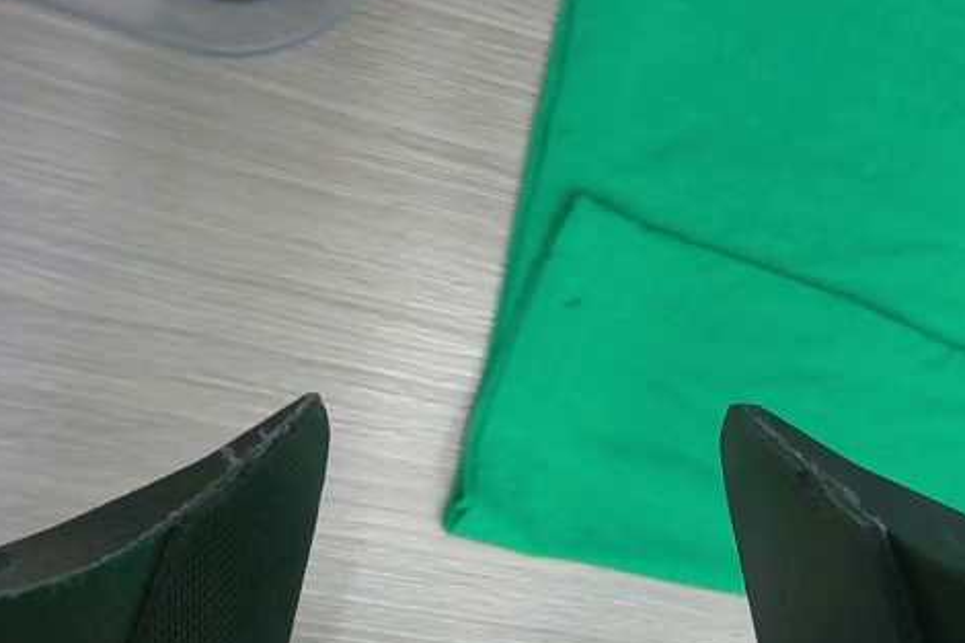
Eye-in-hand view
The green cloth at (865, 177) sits 24 cm from the gripper's fingertips.
